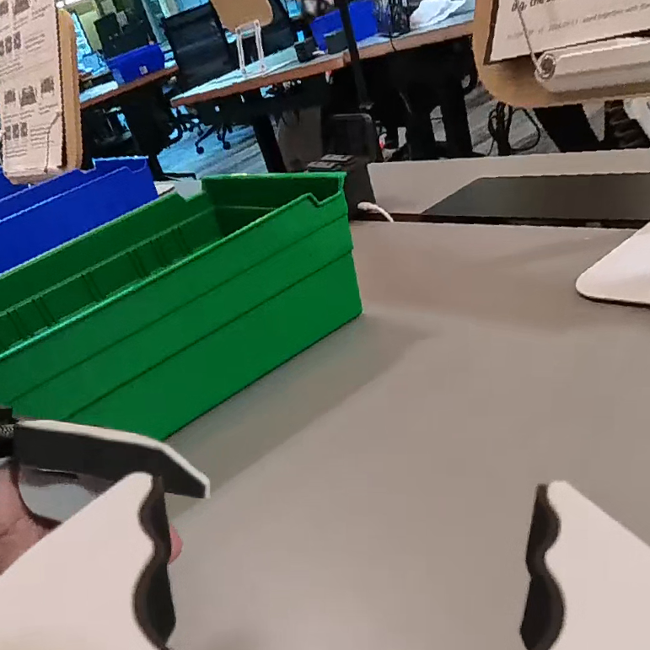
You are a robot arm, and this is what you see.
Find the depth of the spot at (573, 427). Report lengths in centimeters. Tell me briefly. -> Measured from the camera, the spot at (573, 427) is 34.8 centimeters away.
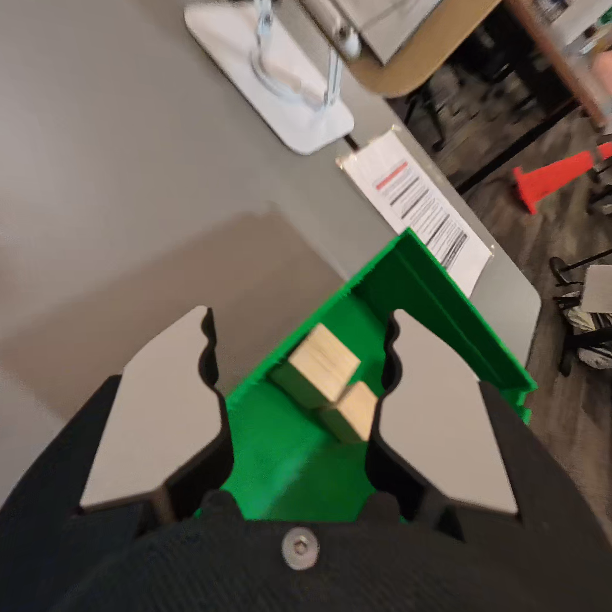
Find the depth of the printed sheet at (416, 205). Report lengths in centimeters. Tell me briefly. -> Measured from the camera, the printed sheet at (416, 205) is 53.3 centimeters away.
